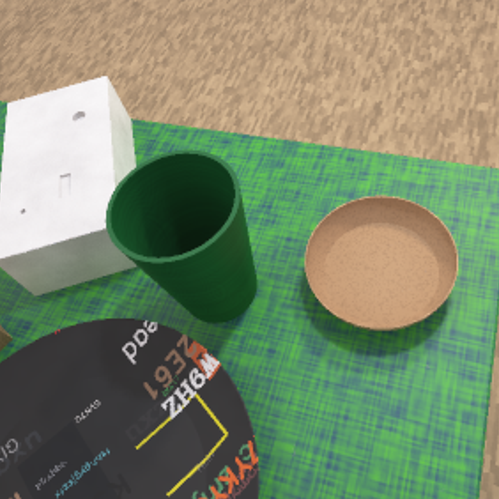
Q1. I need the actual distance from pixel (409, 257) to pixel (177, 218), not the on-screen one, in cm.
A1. 16.9

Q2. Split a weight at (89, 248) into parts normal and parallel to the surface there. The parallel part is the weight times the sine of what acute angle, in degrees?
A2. 90

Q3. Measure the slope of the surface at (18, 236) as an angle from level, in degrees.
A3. 0

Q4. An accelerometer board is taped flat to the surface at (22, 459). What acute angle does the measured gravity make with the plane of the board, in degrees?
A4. 90

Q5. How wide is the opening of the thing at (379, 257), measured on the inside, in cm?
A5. 10.4

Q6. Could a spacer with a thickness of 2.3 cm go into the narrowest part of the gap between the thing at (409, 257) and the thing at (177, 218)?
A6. Yep.

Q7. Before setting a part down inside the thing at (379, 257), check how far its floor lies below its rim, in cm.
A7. 1.9

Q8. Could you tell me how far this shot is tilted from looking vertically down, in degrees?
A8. 33

